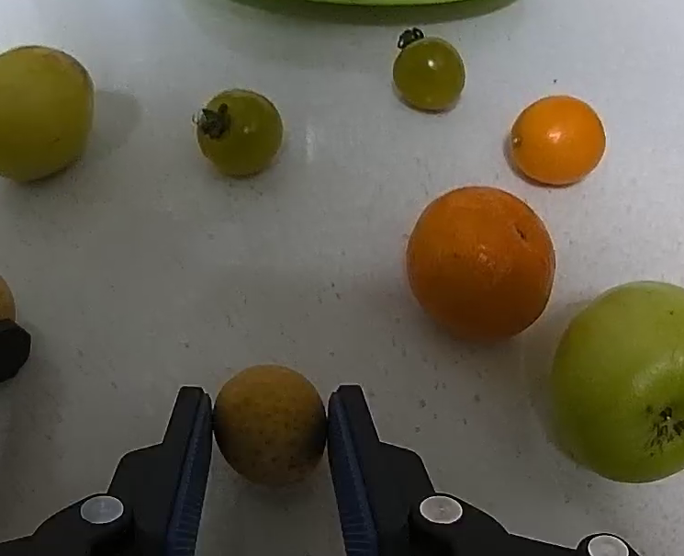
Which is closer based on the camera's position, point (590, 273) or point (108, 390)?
point (108, 390)

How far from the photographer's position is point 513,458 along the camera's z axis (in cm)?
14.0

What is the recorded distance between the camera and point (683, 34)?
0.916 feet

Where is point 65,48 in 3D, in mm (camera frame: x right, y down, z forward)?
(-137, -116, 245)

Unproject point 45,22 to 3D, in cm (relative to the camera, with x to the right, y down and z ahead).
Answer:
(-16.3, -14.3, 26.2)

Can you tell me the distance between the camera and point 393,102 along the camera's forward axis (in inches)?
8.65

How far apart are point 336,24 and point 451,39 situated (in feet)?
0.18

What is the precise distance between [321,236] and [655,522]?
13.3 cm

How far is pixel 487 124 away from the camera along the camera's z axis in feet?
0.70

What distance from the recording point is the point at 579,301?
168mm

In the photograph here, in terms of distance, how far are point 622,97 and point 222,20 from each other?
19.7cm

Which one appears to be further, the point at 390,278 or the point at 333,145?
the point at 333,145

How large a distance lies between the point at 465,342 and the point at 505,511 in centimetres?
5.0

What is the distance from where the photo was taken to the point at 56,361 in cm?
14.9

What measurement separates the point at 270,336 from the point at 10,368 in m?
0.07

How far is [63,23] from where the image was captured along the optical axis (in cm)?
25.9

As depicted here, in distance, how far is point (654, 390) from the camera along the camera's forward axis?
0.11 metres

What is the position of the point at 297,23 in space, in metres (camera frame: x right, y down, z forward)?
(-0.019, -0.122, 0.254)

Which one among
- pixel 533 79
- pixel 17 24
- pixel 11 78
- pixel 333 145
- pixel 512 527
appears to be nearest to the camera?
pixel 512 527

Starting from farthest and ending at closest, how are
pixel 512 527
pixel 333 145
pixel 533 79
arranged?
pixel 533 79 → pixel 333 145 → pixel 512 527

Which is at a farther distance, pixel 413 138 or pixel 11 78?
pixel 413 138

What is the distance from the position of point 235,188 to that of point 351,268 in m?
0.05

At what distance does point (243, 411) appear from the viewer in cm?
10.8
